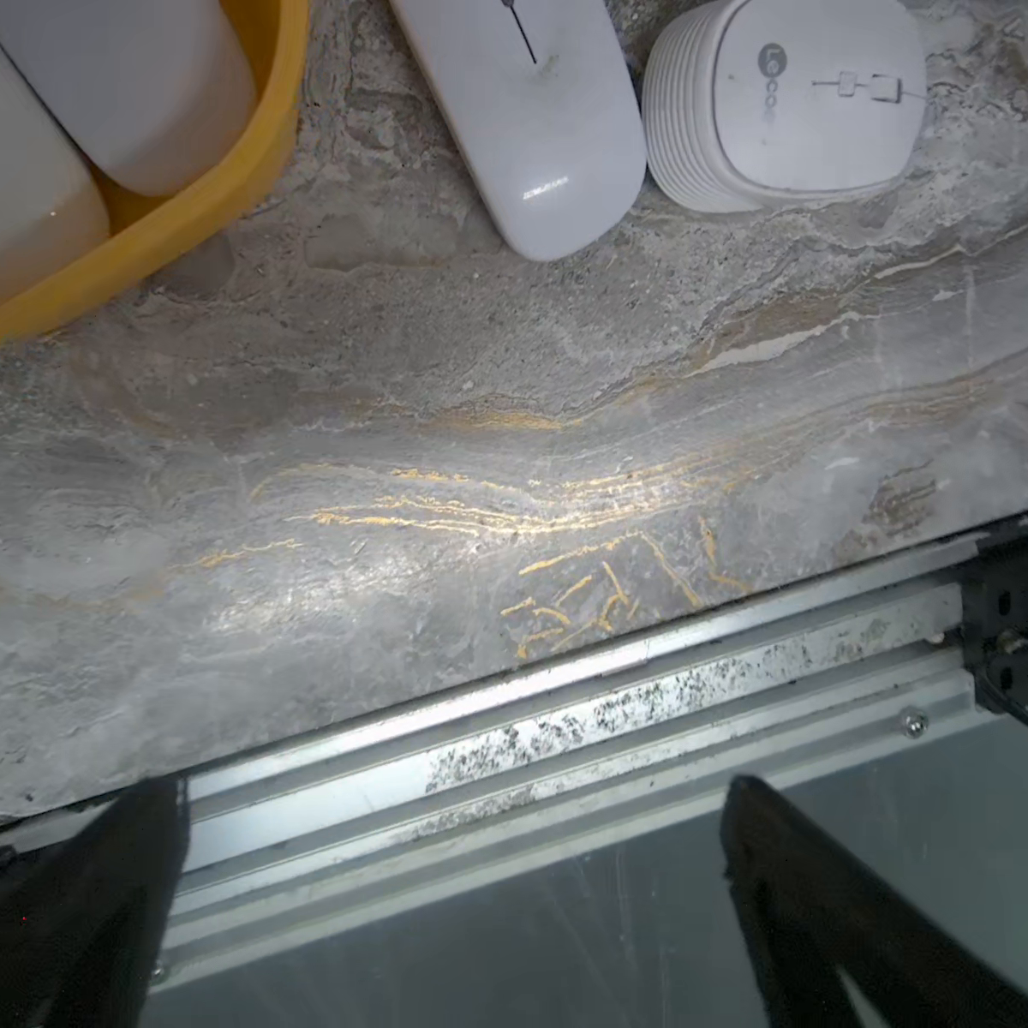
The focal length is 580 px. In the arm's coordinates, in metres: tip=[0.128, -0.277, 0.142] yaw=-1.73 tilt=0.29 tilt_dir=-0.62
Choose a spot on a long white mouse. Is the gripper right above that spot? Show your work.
Long white mouse: pixel (525, 62)
Where the gripper would land: (411, 551)
Offset right in the image ~ 0.037 m
Offset up in the image ~ 0.151 m
Image right, in the arm's axes = (cos(yaw), sin(yaw)) = (cos(-1.73), sin(-1.73)) = (-0.159, -0.987)
Image up, in the arm's axes = (-sin(yaw), cos(yaw)) = (0.987, -0.159)
Move = offset right * image right + offset up * image up = 0.037 * (-0.159, -0.987) + 0.151 * (0.987, -0.159) = (0.143, -0.061) m
Target = tip + move = (0.128, -0.277) + (0.143, -0.061) = (0.271, -0.338) m
Length of the move = sqrt(0.143**2 + (-0.061)**2) = 0.155 m
Lined up (within 0.02 m)? 0.155 >= 0.02, so no
